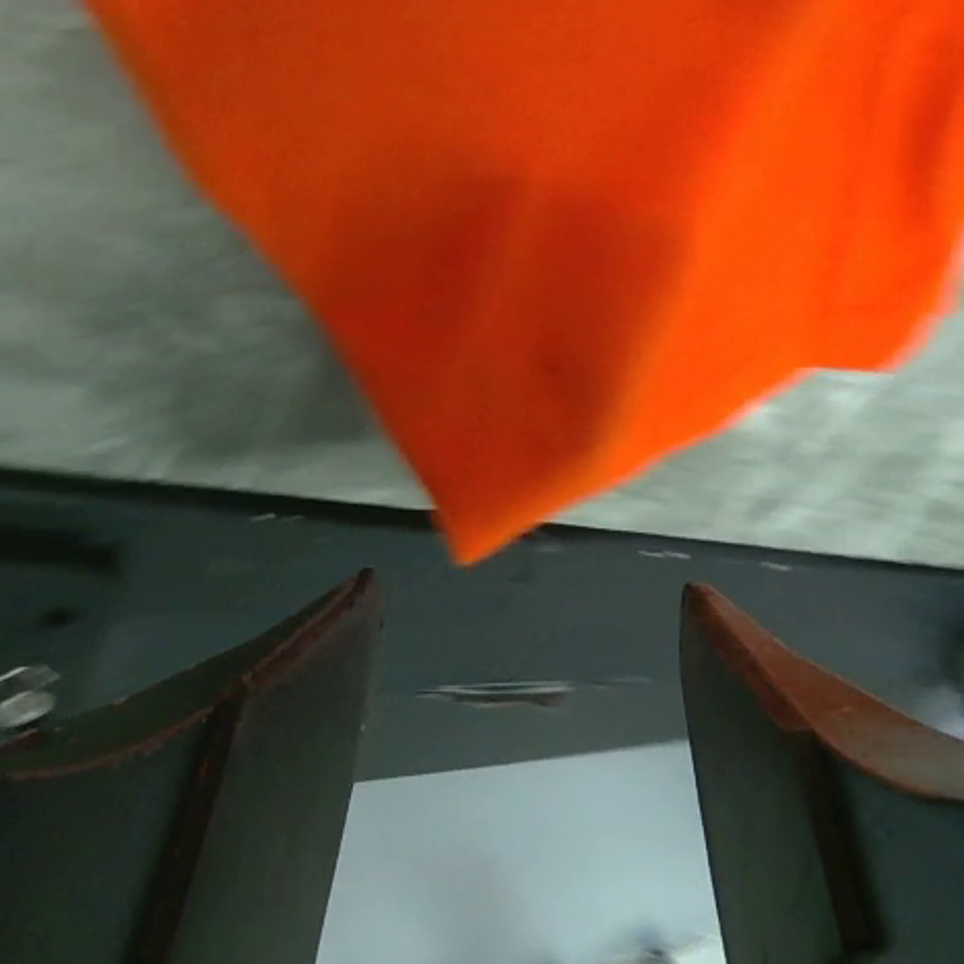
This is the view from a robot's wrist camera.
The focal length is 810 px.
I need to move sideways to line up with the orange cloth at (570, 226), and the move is 0.7 cm right.
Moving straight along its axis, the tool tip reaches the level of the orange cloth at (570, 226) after 5.5 cm.
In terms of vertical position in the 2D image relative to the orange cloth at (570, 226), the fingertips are further down.
